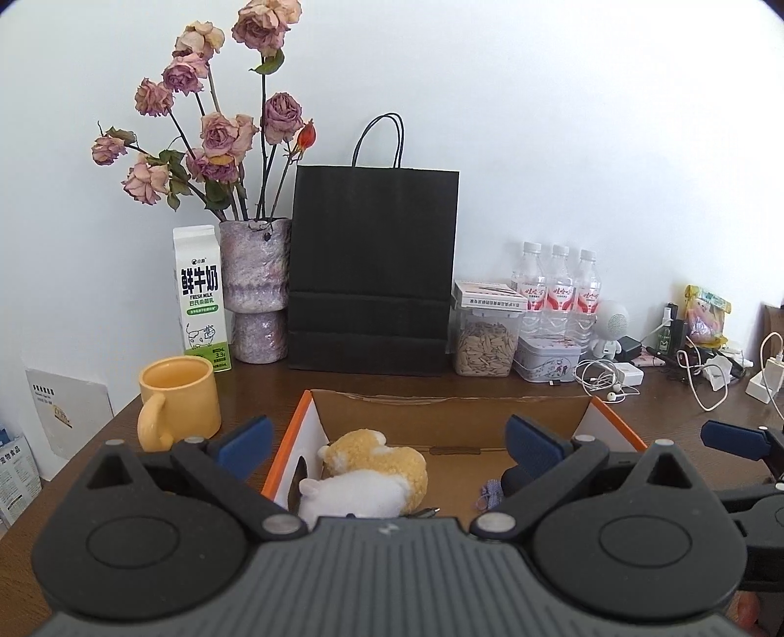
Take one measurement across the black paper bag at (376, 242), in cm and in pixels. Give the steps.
Real size ≈ 24.8 cm
Opposite edges: (291, 237), (453, 248)
Apparent size = √((453 − 291)² + (248 − 237)²) = 162 px
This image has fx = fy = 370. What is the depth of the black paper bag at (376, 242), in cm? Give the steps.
Depth = focal length × real size ÷ apparent size = 370 × 24.8 ÷ 162 = 56.6 cm
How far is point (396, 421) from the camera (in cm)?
38.2
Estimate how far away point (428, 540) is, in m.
0.055
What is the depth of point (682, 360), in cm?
63.5
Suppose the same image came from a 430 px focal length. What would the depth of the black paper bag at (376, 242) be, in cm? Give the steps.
Depth = focal length × real size ÷ apparent size = 430 × 24.8 ÷ 162 = 65.8 cm
